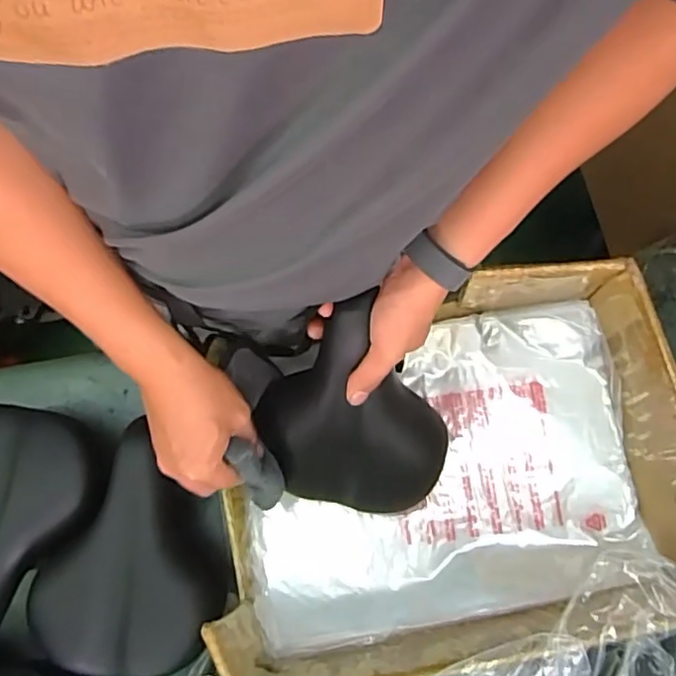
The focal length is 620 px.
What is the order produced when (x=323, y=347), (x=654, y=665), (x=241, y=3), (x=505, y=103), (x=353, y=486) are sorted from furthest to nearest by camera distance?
(x=353, y=486) > (x=323, y=347) > (x=654, y=665) > (x=505, y=103) > (x=241, y=3)

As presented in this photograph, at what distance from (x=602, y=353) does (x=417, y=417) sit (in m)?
0.214

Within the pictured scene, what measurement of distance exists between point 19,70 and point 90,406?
57.3 centimetres

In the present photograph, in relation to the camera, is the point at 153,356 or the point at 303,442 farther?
the point at 303,442

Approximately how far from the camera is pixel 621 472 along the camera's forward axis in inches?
24.24

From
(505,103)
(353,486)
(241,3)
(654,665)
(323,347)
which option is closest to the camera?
(241,3)

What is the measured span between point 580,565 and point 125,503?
0.457 metres

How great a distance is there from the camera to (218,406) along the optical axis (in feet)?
1.666

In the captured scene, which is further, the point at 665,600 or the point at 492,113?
the point at 665,600

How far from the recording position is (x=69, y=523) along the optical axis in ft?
2.109

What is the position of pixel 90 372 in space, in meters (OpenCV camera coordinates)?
(-0.296, 0.043, 0.767)

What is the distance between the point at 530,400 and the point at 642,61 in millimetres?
380

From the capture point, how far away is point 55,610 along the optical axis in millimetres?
610

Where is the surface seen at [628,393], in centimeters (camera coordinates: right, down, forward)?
(28.4, 5.5, 58.2)

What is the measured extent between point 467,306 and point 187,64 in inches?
18.84

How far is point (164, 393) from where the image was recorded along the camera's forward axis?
0.489m

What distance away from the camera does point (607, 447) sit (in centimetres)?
62.5

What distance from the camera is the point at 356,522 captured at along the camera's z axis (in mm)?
650

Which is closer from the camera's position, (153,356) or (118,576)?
(153,356)

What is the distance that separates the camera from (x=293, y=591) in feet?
2.056

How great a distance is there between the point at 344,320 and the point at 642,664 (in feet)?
1.117

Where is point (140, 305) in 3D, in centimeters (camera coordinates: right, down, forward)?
(-14.4, -2.3, 47.0)

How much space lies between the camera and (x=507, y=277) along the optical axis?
53.3 cm
